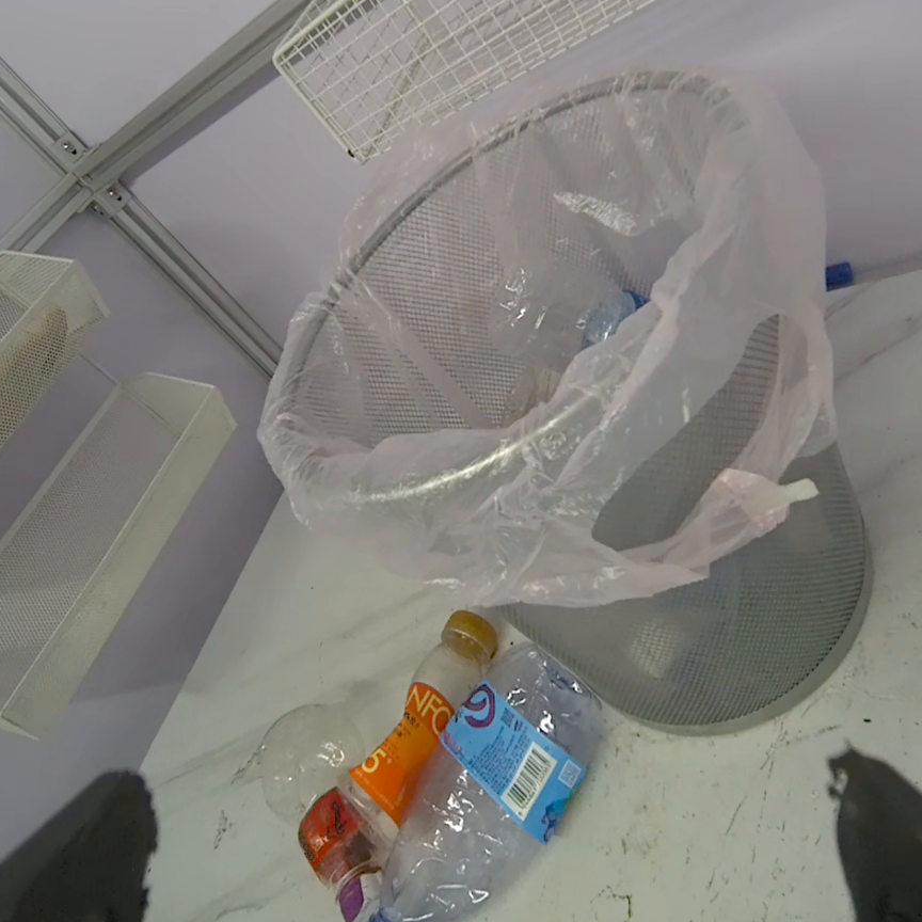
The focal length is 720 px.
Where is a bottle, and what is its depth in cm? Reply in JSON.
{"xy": [506, 776], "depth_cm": 44.4}
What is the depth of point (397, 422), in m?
0.439
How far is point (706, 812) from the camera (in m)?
0.405
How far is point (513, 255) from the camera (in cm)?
47.0
